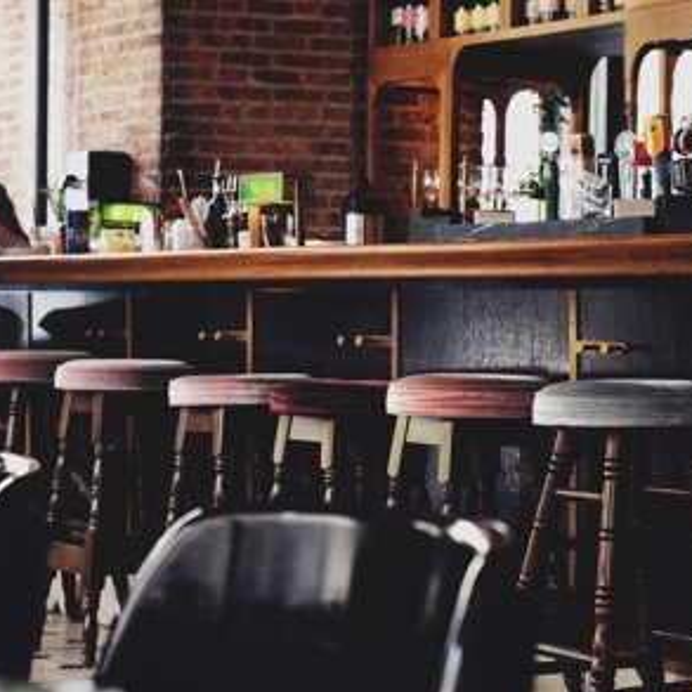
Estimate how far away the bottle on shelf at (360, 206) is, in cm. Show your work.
Opposite edges: (361, 175), (365, 245)
True size ≈ 23.0 cm
Apparent size = √((365 - 361)² + (245 - 175)²) = 70 px
Focal length ≈ 2050 px
Distance from the camera = focal length × true size / apparent size = 2050 × 23.0 / 70 = 673.6 cm
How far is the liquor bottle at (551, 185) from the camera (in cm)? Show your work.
Opposite edges: (550, 152), (550, 220)
True size ≈ 21.5 cm
Apparent size = 220 - 152 = 68 px
Distance from the camera = focal length × true size / apparent size = 2050 × 21.5 / 68 = 648.2 cm
